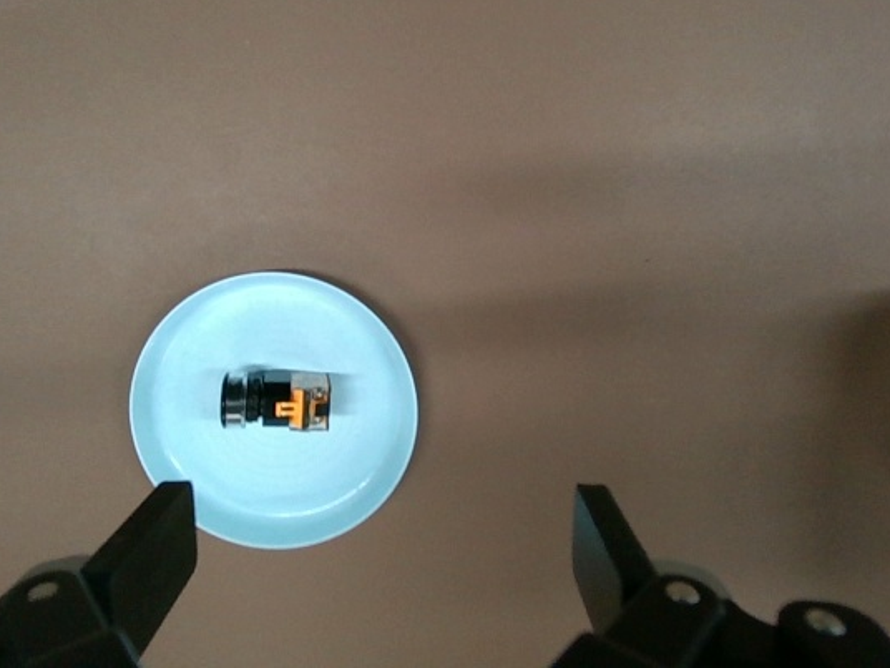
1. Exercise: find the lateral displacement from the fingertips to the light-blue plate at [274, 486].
0.093 m to the left
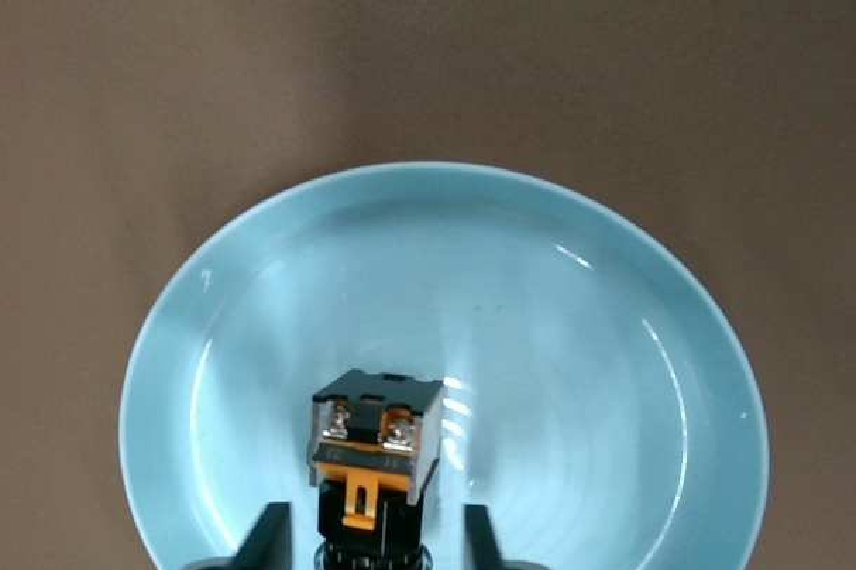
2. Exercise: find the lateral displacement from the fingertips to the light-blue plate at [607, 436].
0.069 m to the right
